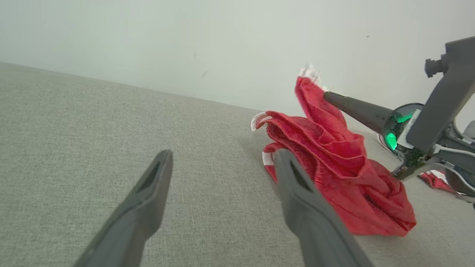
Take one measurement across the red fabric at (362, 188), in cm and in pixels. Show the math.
Real span ≈ 16.9 cm
Endpoints: (288, 116), (407, 232)
Span in the image = √((407 - 288)² + (232 - 116)²) = 166 px
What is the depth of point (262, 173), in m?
0.279
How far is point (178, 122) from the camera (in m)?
0.314
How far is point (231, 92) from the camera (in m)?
0.603
